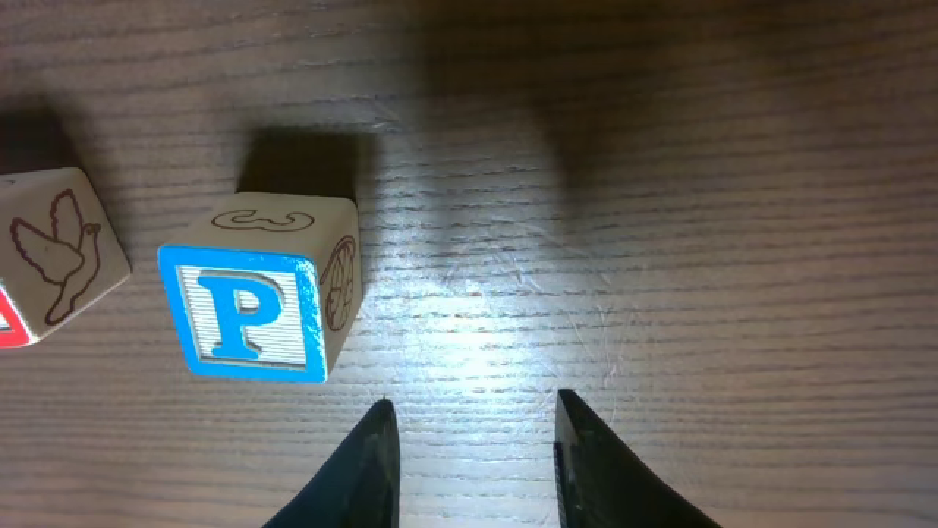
distance from fingertips to the cube at (258, 266): 2 inches.
